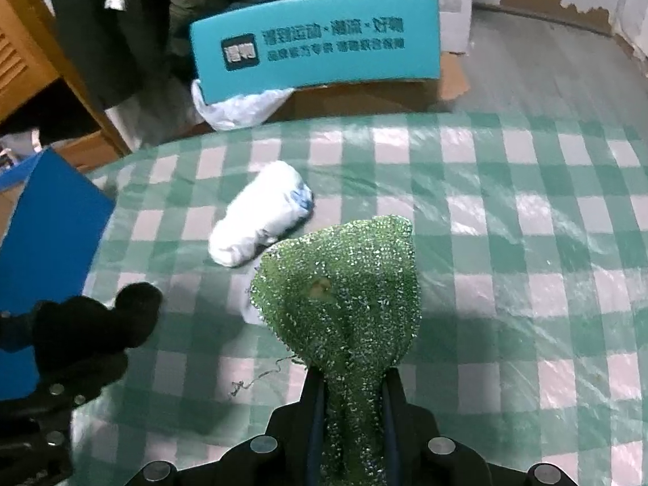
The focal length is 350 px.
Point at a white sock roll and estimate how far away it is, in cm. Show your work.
Location: (262, 223)
Edges: (215, 263), (301, 177)
Span in pixels = √((301 − 215)² + (263 − 177)²) = 122 px
True span ≈ 9.6 cm
Distance from the camera = focal length × true span ÷ span in pixels = 350 × 9.6 ÷ 122 = 27.5 cm
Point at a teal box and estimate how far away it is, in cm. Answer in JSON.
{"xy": [316, 46], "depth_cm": 38.1}
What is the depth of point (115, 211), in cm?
30.4
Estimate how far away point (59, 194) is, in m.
0.232
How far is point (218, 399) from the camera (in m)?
0.241
